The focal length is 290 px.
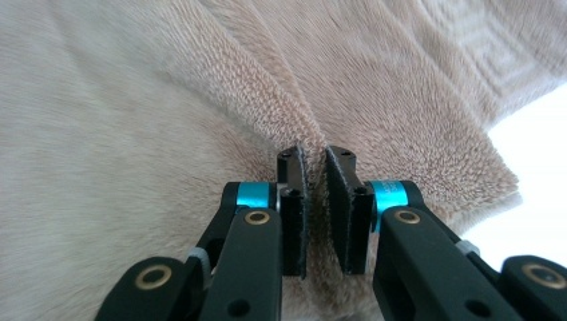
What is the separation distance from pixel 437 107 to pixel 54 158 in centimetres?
18.6

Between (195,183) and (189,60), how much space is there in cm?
6.8

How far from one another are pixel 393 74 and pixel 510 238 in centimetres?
10.0

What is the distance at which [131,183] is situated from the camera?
124 millimetres

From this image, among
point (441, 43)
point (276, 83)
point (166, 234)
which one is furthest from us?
point (441, 43)

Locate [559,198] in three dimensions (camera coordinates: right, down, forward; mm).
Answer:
(145, 20, 151)

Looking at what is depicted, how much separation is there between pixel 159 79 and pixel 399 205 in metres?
0.137

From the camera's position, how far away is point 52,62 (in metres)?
0.162

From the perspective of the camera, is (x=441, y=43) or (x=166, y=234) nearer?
(x=166, y=234)

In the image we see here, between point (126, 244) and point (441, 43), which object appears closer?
point (126, 244)

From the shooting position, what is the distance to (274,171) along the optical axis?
126 millimetres

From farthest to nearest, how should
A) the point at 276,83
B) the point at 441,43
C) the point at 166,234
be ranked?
1. the point at 441,43
2. the point at 276,83
3. the point at 166,234

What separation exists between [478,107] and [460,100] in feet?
0.051

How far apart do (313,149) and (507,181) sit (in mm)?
88

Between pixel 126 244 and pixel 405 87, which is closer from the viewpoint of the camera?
pixel 126 244

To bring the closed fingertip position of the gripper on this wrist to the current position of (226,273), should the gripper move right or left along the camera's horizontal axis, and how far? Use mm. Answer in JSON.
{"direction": "left", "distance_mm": 19}

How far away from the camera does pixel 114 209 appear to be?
0.391 ft

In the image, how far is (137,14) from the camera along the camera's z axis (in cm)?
16.4

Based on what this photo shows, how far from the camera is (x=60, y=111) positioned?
0.144 meters

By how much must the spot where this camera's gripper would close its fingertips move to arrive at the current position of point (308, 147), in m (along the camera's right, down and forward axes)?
(0.002, -0.012, 0.012)

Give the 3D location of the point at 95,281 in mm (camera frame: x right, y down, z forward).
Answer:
(-69, 45, 106)

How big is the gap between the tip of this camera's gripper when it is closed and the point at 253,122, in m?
0.040

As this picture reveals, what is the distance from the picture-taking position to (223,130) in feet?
0.456

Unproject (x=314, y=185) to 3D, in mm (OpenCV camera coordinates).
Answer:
(13, 10, 118)

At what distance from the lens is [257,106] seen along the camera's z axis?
5.36 inches

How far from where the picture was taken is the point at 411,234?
0.208 feet

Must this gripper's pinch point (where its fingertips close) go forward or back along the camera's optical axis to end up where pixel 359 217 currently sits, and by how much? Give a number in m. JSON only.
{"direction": "back", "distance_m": 0.033}
